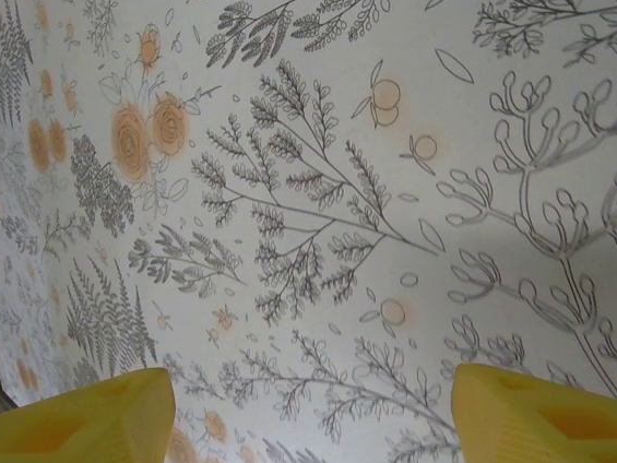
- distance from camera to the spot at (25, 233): 391 mm.
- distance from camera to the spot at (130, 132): 230 mm.
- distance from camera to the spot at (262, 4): 151 mm.
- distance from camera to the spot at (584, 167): 98 mm.
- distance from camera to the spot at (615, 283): 99 mm.
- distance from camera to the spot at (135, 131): 226 mm.
